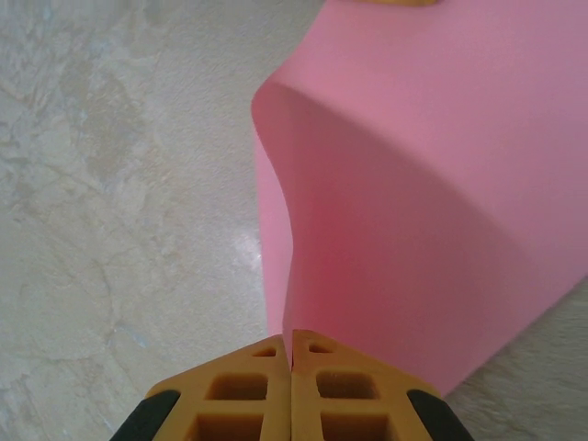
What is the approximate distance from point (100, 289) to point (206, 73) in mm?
108

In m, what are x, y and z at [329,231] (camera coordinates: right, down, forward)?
(0.011, 0.004, 0.110)

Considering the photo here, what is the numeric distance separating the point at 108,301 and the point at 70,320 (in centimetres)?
3.3

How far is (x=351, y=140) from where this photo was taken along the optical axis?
10.7cm

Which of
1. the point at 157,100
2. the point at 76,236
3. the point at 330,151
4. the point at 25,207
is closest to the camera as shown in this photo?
the point at 330,151

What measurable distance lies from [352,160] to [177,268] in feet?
0.265

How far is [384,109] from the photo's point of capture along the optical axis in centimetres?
10.2

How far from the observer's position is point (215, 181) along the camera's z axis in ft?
0.434

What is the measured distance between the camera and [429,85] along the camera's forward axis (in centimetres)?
9.6

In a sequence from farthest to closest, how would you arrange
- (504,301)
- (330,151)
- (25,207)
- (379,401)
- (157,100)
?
(25,207)
(157,100)
(330,151)
(504,301)
(379,401)

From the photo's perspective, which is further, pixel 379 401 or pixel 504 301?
pixel 504 301

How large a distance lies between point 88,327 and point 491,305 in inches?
6.68

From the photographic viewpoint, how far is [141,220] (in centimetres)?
15.2

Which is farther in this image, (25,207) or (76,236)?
(25,207)

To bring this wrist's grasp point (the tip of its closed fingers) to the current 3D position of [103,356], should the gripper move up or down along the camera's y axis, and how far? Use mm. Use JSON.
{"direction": "down", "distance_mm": 30}

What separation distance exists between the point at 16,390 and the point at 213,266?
0.165 metres

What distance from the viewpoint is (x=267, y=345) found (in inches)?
3.24

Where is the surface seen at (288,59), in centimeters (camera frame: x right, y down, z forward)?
(-0.1, -5.2, 11.7)

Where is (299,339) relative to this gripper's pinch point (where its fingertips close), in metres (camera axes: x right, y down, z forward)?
(0.001, -0.005, -0.009)

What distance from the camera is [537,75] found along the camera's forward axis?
8.4 cm

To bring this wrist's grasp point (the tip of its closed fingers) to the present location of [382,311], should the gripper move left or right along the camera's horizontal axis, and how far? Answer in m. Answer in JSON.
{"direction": "right", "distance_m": 0.025}

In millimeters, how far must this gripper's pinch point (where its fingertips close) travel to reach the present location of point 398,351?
29

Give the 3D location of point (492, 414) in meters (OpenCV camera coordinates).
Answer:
(0.051, 0.050, 0.090)

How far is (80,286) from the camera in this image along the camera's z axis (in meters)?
0.173

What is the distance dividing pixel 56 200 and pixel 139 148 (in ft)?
0.217

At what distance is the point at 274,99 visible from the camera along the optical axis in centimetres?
12.0

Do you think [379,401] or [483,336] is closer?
[379,401]
